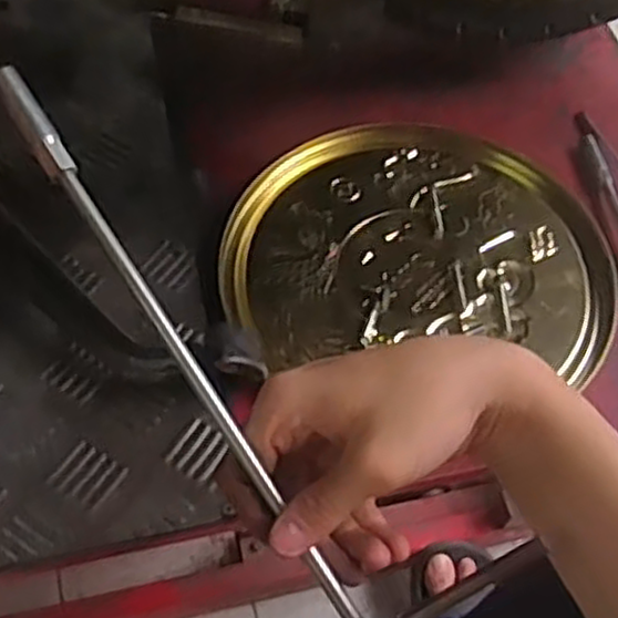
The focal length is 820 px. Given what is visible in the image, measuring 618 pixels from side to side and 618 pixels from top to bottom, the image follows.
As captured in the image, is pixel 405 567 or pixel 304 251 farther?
pixel 405 567

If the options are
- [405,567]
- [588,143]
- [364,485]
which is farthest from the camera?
[405,567]

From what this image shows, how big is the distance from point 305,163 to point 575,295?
8.39 inches

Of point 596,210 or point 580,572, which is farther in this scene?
point 596,210

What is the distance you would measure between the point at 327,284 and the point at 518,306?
0.128 m

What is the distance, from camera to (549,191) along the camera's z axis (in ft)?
1.927

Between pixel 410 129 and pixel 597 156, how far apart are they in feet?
0.462

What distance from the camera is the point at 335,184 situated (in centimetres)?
59.0

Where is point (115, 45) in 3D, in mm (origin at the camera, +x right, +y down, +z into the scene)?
(-152, -207, 666)

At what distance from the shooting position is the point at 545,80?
669 mm

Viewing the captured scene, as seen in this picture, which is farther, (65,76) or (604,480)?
(65,76)

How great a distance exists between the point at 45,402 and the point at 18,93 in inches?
8.33

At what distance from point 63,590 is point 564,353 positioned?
24.36 inches

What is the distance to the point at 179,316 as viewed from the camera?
0.535 metres

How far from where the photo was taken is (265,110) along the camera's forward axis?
64.4 cm

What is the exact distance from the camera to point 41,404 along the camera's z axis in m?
0.495

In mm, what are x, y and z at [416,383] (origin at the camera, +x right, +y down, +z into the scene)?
(43, 30, 325)

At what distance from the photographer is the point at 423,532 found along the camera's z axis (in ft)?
2.768

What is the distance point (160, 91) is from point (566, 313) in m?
0.355

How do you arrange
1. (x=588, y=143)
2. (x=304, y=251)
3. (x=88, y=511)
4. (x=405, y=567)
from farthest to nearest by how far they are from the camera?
1. (x=405, y=567)
2. (x=588, y=143)
3. (x=304, y=251)
4. (x=88, y=511)

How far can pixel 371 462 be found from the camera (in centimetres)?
31.3

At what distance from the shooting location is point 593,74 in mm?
668

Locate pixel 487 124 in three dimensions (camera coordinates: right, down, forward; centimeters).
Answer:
(14.1, -14.5, 64.7)
